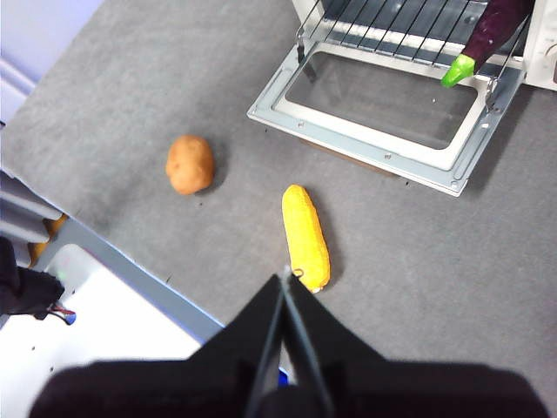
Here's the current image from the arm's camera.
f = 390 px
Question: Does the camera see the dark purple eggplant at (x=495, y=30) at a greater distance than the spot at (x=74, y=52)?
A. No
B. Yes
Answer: A

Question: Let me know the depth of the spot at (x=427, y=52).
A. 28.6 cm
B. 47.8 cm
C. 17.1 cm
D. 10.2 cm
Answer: B

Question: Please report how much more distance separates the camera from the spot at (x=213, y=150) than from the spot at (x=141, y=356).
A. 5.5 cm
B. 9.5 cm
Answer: B

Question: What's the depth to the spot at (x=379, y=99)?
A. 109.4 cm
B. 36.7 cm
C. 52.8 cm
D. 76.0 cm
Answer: C

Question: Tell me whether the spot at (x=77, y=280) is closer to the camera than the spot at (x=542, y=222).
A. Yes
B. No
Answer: B

